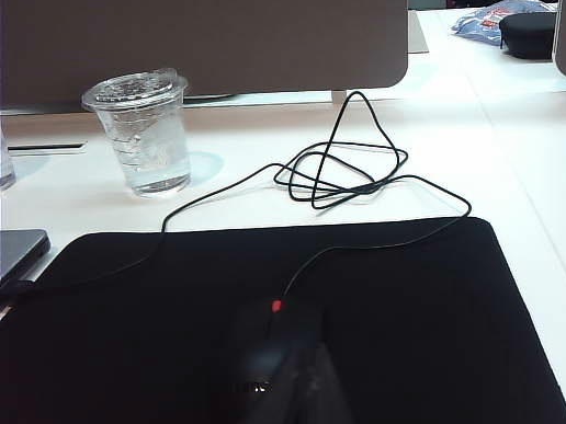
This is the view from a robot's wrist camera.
[request] Shifting the cup which way, left or right in the camera view, would widen the horizontal gap between it and the mouse?
[reply] Left
[request] Which of the mouse or the cup could be slid right, as the camera sees it, without getting any closer to the other?
[reply] The mouse
